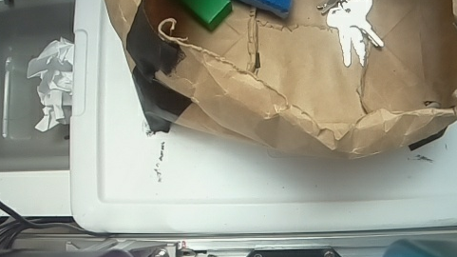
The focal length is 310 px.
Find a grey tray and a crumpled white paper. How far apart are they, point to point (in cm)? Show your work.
Grey tray: at (1, 146), depth ≈ 29.7 cm
Crumpled white paper: at (54, 78), depth ≈ 29.9 cm
Gap in the image plane ≈ 8.7 cm
Depth gap = 29.9 - 29.7 = 0.2 cm
Total distance = √(gap in the image plane² + depth gap²) = √(8.7² + 0.2²) = 8.7 cm
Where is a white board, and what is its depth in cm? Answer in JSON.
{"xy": [276, 184], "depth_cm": 28.2}
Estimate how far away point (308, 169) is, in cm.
28.2
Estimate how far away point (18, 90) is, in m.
0.301
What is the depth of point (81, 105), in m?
0.288
